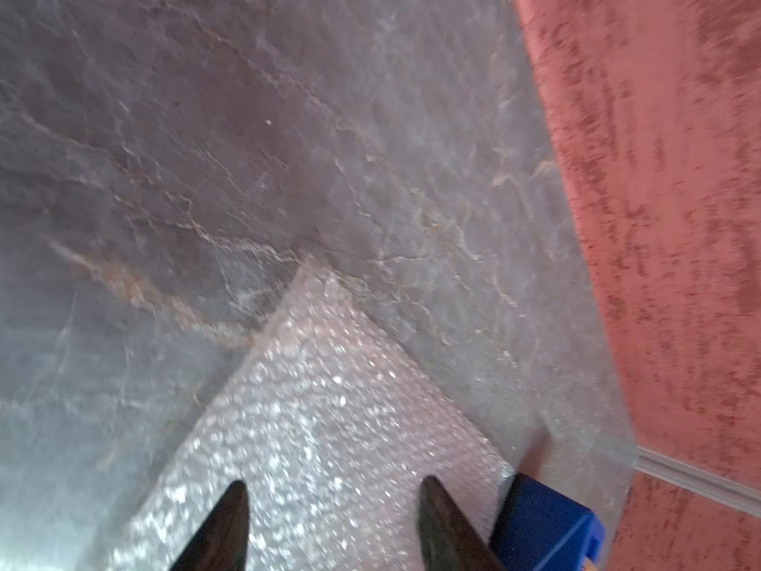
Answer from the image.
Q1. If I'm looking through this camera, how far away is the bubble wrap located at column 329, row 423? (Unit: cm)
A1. roughly 19.8 cm

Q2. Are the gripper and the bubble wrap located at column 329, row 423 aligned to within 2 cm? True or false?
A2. false

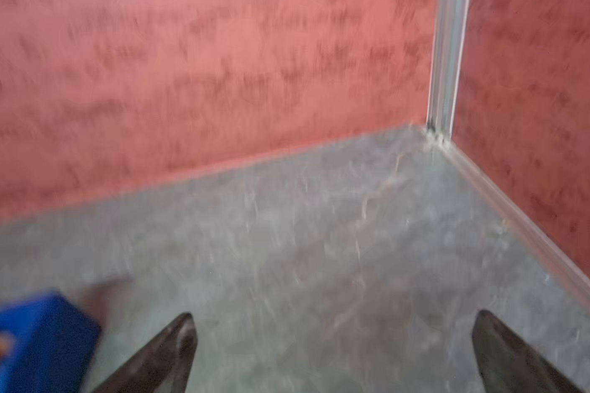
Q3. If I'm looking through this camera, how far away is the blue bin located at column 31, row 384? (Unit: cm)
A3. roughly 20.3 cm

